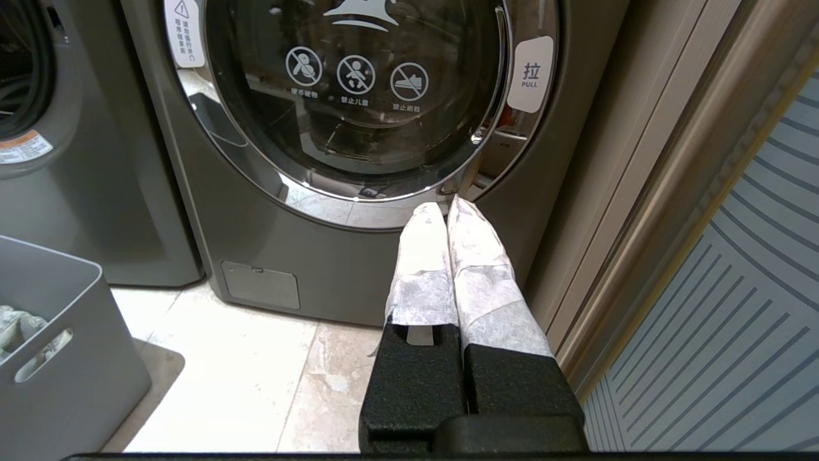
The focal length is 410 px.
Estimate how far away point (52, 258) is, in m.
0.635
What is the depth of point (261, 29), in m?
0.561
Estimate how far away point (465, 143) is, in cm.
64.1
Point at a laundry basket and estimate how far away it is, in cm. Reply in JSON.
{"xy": [64, 408], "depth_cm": 58.3}
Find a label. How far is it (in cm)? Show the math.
Pixel: (535, 50)
Edges: (524, 111), (536, 38)
Apparent span = sqrt((536 - 524)**2 + (111 - 38)**2) = 74 px
Real span ~ 9.5 cm
Depth = focal length * real span / apparent span = 410 * 9.5 / 74 = 52.6 cm
